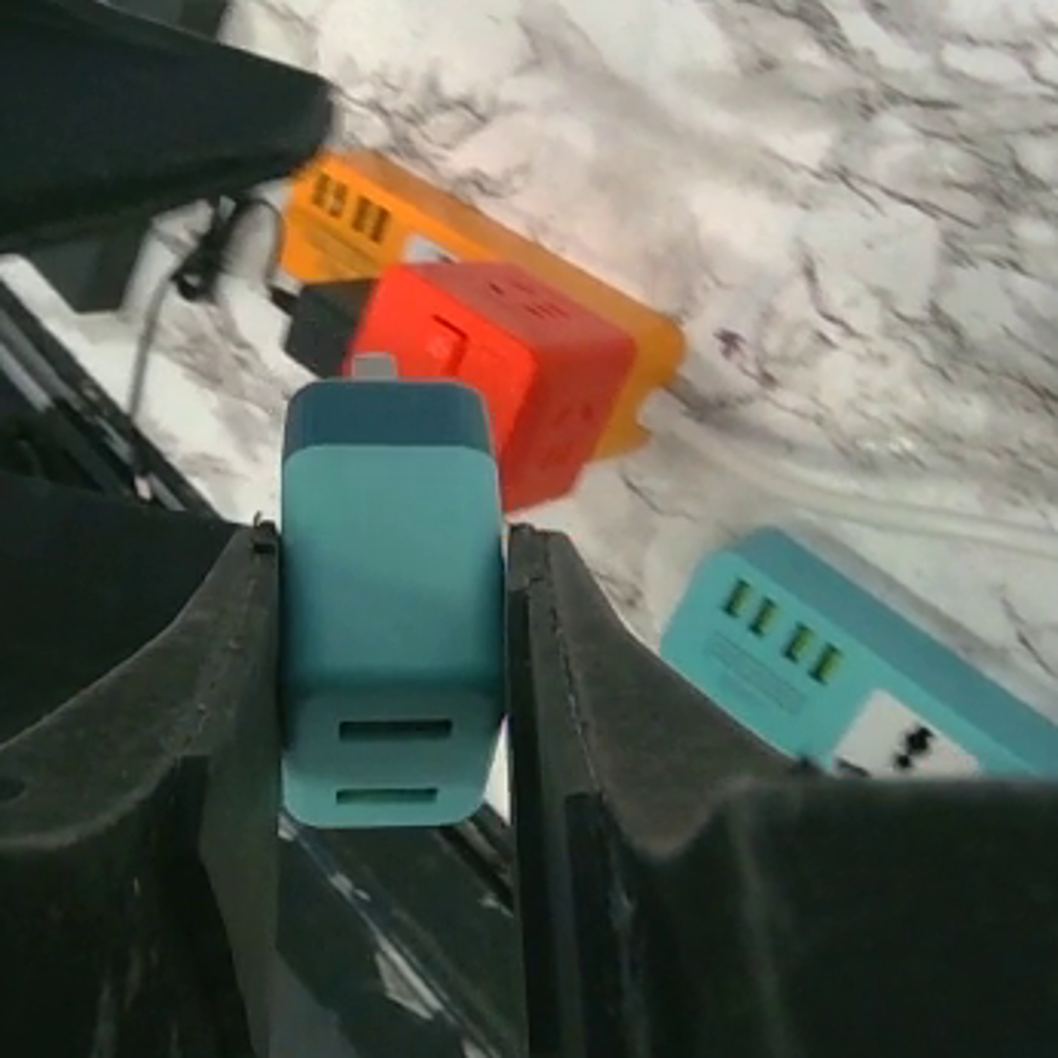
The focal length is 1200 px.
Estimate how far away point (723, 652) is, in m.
0.364
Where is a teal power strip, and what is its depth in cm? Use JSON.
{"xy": [781, 634], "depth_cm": 35.1}
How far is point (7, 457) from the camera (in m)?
0.602
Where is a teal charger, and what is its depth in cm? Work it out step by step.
Location: (392, 524)
Edges: (392, 380), (392, 824)
Apparent span = 824 - 380 = 444 px
Actual span: about 5.6 cm
Depth = focal length * actual span / apparent span = 1200 * 5.6 / 444 = 15.1 cm
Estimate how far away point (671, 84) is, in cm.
38.5
